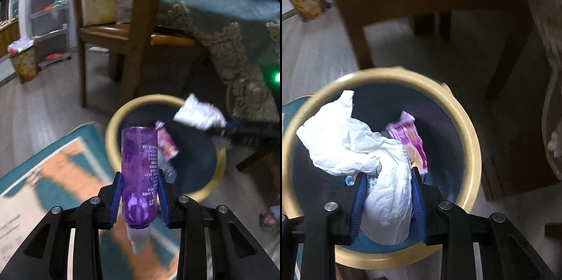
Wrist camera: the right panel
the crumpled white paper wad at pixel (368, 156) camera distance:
0.100 metres
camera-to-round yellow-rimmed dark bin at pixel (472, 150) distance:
0.193 metres
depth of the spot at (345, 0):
0.138 metres
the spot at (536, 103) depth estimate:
0.544 metres
